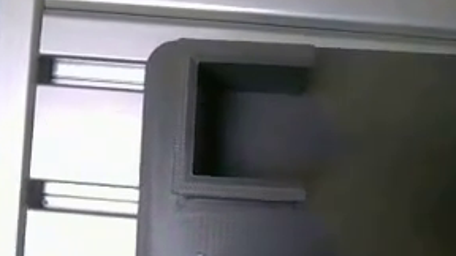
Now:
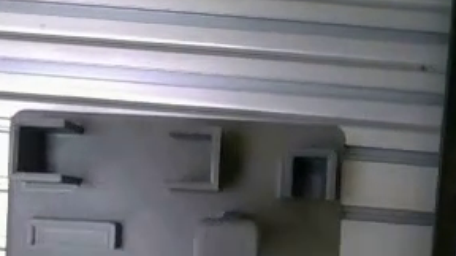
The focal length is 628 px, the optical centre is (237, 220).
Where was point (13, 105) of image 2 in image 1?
[140, 32]
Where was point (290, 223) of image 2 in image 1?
out of view
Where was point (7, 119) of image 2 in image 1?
[128, 63]
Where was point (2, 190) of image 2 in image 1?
[119, 214]
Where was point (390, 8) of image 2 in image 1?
out of view
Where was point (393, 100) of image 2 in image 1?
out of view
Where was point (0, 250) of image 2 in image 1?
out of view
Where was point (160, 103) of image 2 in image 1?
out of view
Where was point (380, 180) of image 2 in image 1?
out of view
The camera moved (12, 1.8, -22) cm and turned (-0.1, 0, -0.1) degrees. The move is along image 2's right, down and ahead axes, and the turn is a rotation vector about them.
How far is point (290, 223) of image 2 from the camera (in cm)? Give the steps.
Match in image 1: out of view, so can't triangulate
Depth by eye ≈ 40.9 cm
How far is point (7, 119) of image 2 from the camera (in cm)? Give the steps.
Match in image 1: (128, 63)
Lens distortion: small
Corrected for the turn = (128, 63) rotated by (0.1, 0, 0.1) degrees = (128, 62)
Shift in x = 128 - 7 = 121 px
Pixels from centre = 128 - 237 = -109 px
Depth = (focal length * move right - pixels from centre * move ahead) / shift = (628 * 12 - (-109) * (-22)) / 121 = (7536 - 2398) / 121 = 5138 / 121 = 42.5 cm
